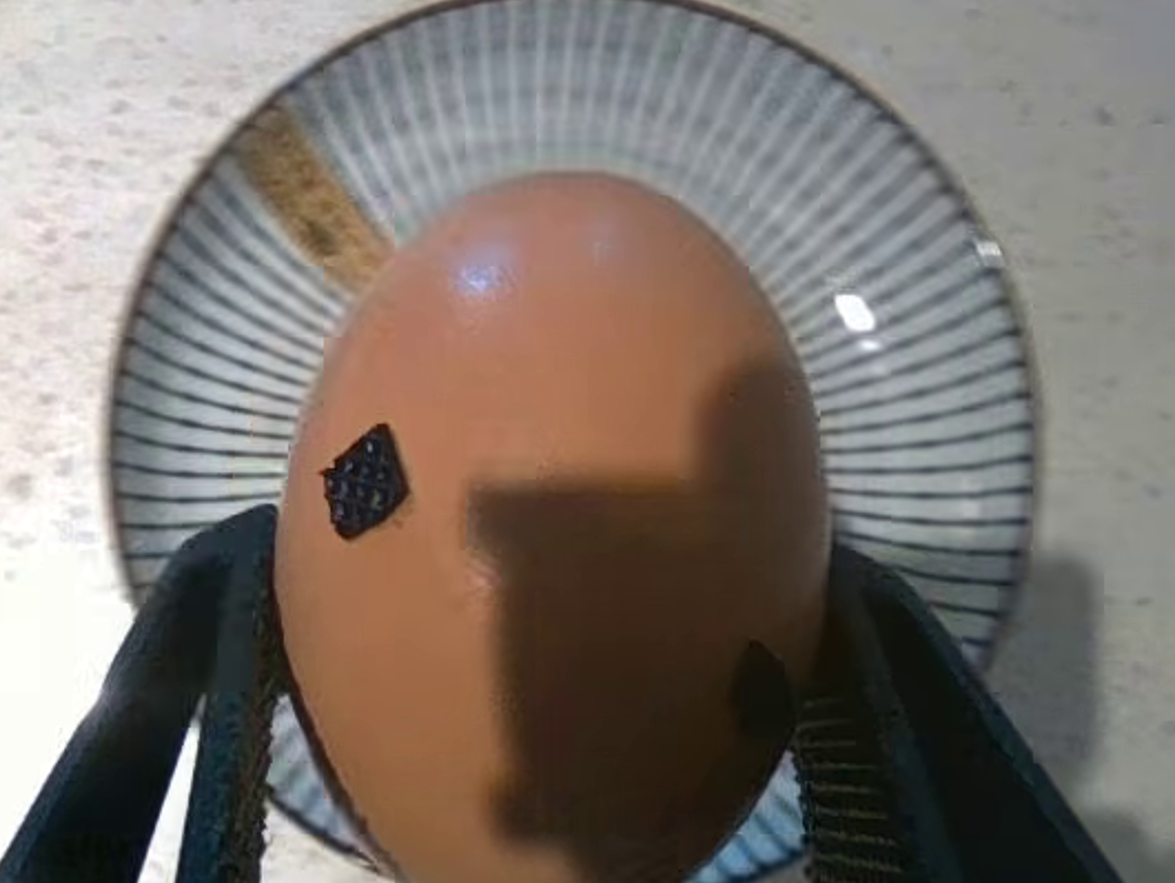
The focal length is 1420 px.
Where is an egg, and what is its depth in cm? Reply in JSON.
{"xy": [555, 551], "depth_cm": 9.5}
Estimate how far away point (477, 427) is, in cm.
9.7
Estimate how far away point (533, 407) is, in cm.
9.6
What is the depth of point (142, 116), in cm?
31.6
